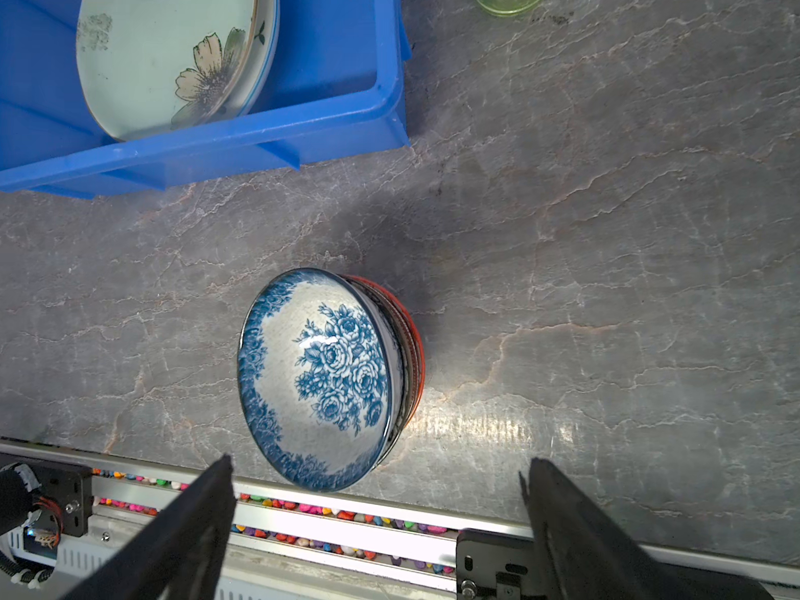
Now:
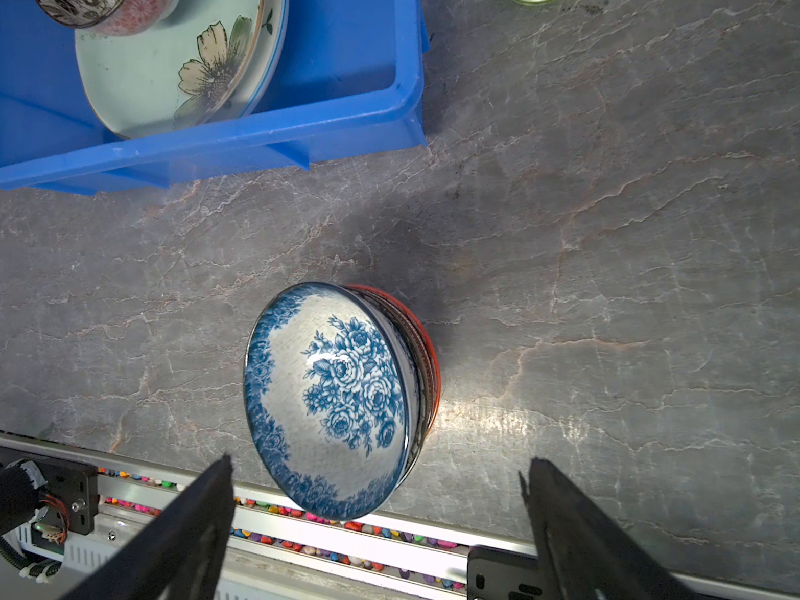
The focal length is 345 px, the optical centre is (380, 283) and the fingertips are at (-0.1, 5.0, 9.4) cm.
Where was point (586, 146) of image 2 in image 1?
[557, 144]
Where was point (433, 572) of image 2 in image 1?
[424, 558]
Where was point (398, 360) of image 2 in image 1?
[383, 342]
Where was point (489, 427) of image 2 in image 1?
[474, 411]
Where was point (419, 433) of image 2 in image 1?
[403, 407]
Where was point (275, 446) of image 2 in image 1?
[268, 428]
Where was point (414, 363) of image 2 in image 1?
[397, 341]
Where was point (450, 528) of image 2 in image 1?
[439, 512]
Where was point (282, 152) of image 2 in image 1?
[274, 152]
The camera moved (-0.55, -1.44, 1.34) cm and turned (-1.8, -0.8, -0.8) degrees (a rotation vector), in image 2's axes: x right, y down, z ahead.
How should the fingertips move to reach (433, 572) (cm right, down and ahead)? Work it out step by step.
Same point in image 1: (424, 558)
Lens distortion: small
With the camera's turn undone = (424, 558) rotated by (1.8, 0.8, 0.8) degrees = (424, 542)
Shift in y = 542 - 572 = -30 px
Pixels from centre = 542 - 283 = 259 px
Depth = (focal length * move down - pixels from centre * move ahead) / shift = (345 * (-1.44) - 259 * 1.34) / (-30) = (-496.8 - 347.06) / (-30) = -843.86 / (-30) = 28.1 cm
Right of the camera ≈ 4.3 cm
Down from the camera ≈ 22.1 cm
Offset = (right, down, depth) - fingertips = (4.3, 22.1, 28.1) - (-0.1, 5.0, 9.4) = (4.4, 17.1, 18.7) cm
Would the fingertips close on that exact spot? no
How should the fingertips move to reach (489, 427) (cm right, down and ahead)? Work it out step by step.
Same point in image 1: (474, 411)
Lens distortion: small
With the camera's turn undone = (474, 411) rotated by (1.8, 0.8, 0.8) degrees = (476, 401)
Shift in y = 401 - 427 = -26 px
Pixels from centre = 401 - 283 = 118 px
Depth = (focal length * move down - pixels from centre * move ahead) / shift = (345 * (-1.44) - 118 * 1.34) / (-26) = (-496.8 - 158.12) / (-26) = -654.92 / (-26) = 25.2 cm
Right of the camera ≈ 8.0 cm
Down from the camera ≈ 9.9 cm
Offset = (right, down, depth) - fingertips = (8.0, 9.9, 25.2) - (-0.1, 5.0, 9.4) = (8.1, 4.9, 15.8) cm
Would the fingertips close on that exact spot? no
